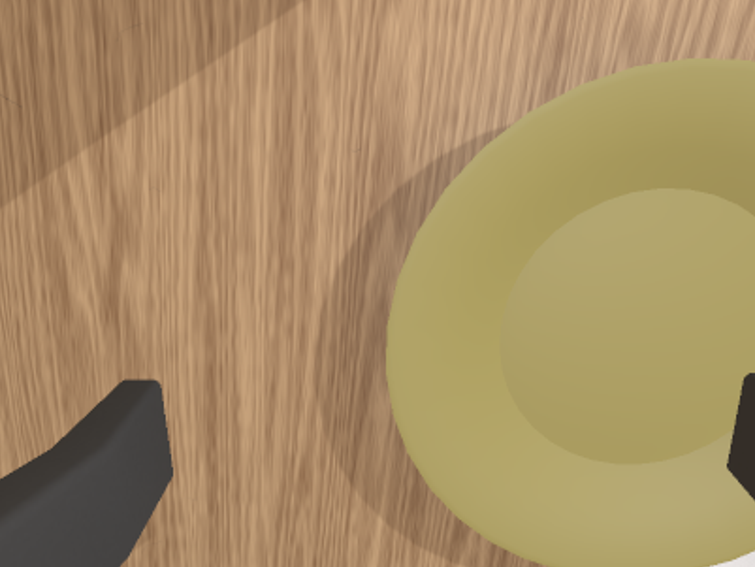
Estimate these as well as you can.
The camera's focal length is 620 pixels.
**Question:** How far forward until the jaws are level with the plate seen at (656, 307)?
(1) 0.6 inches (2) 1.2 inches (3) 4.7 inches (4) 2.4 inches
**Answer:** 3

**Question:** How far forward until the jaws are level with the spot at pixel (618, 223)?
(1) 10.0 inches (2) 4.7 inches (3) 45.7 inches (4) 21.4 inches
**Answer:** 2

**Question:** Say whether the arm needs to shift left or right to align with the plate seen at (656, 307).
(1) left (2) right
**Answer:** 2

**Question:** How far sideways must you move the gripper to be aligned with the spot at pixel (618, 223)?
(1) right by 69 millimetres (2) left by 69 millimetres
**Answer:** 1

